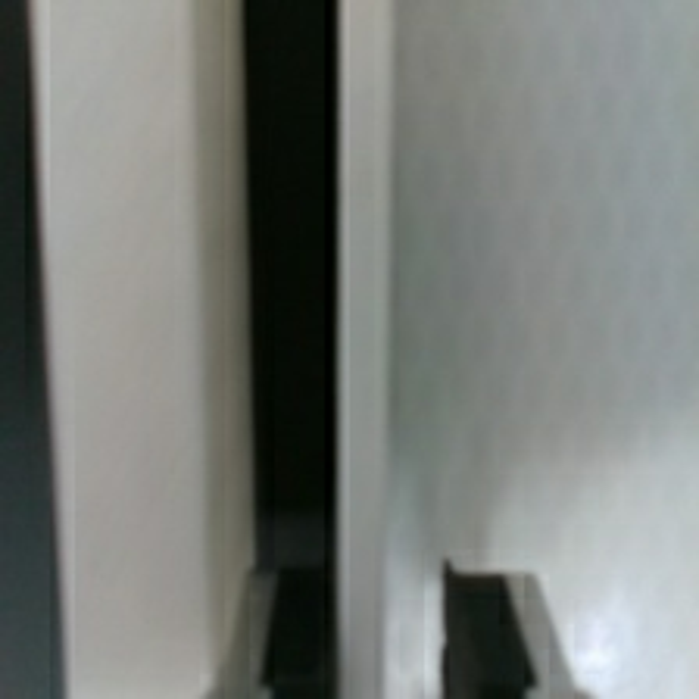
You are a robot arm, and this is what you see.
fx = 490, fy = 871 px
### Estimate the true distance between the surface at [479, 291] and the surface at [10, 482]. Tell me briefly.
Estimated: 9.5 centimetres.

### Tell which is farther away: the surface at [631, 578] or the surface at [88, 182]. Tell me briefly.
the surface at [631, 578]

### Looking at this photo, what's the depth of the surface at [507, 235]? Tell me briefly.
Roughly 9.3 centimetres.

